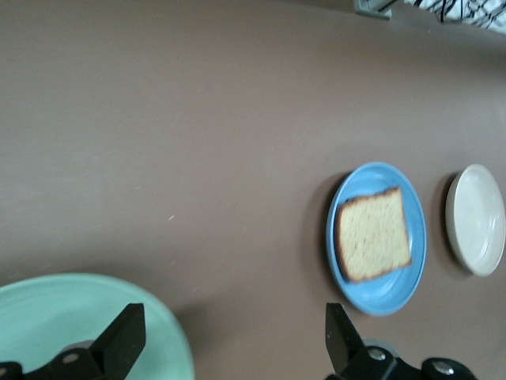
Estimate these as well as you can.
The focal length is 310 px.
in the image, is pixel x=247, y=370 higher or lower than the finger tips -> Lower.
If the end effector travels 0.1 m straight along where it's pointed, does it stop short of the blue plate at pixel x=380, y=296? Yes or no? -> Yes.
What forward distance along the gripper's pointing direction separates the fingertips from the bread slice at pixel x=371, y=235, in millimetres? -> 233 mm.
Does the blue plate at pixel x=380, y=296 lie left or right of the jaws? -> Right.
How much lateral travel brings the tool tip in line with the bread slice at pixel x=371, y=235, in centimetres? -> 16.1 cm to the right.
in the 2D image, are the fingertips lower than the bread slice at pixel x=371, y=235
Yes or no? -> Yes.
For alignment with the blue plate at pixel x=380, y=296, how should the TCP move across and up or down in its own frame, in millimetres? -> 179 mm to the right, 98 mm down.
